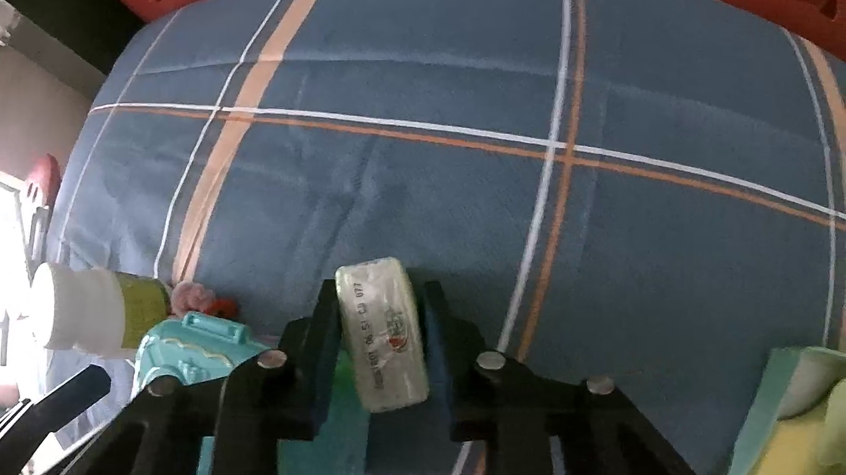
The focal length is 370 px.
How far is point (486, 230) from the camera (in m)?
0.16
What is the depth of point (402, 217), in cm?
17.9
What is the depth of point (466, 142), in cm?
17.9
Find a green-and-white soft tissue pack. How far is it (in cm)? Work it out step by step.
Location: (384, 340)
Edges: (345, 342), (420, 329)
Size in pixels = √((420 - 345)² + (342 - 329)²) = 76 px
True size ≈ 2.3 cm
Depth = focal length × true size / size in pixels = 370 × 2.3 / 76 = 11.2 cm
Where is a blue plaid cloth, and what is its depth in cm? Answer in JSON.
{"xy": [429, 192], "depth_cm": 17.8}
